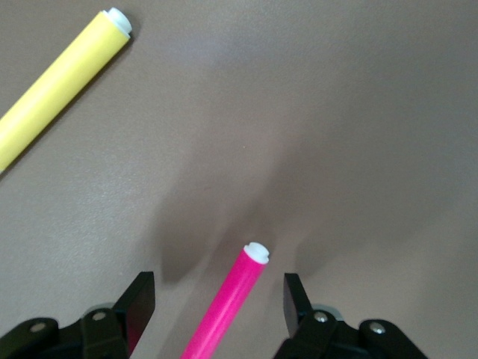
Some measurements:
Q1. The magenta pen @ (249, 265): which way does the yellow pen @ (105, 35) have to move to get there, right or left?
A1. right

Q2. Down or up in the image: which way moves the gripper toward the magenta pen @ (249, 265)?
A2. up

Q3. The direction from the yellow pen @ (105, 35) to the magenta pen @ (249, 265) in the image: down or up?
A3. down

